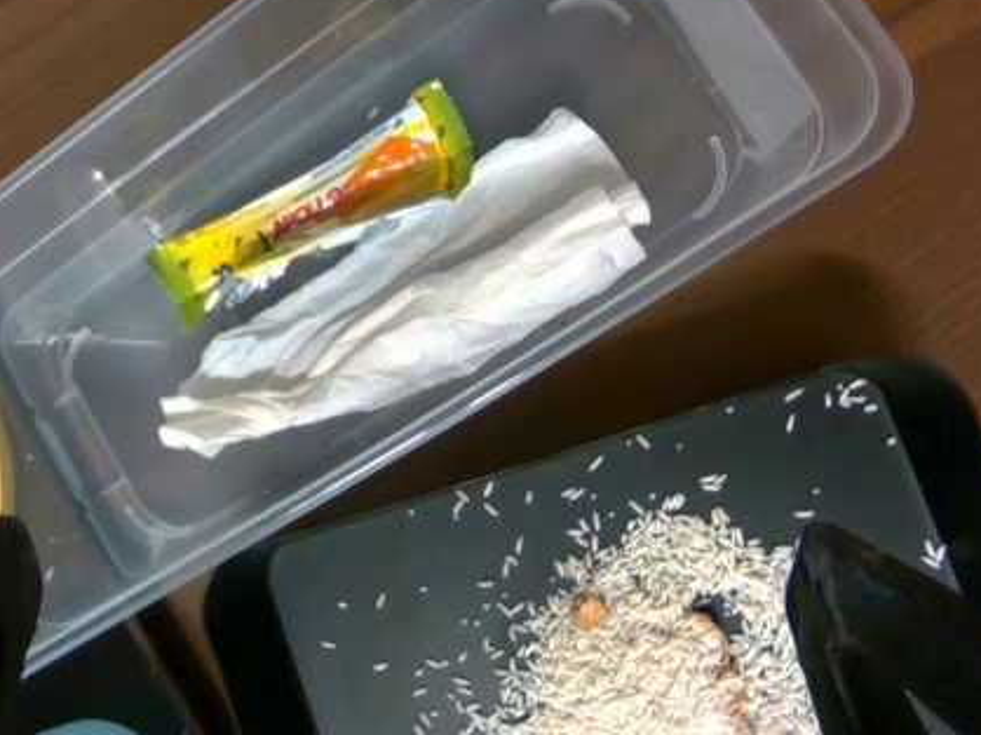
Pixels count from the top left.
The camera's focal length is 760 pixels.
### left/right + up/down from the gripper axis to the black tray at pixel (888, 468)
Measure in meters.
right by 0.172 m; down by 0.092 m

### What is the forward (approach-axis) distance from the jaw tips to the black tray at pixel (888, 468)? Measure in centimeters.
15.1 cm

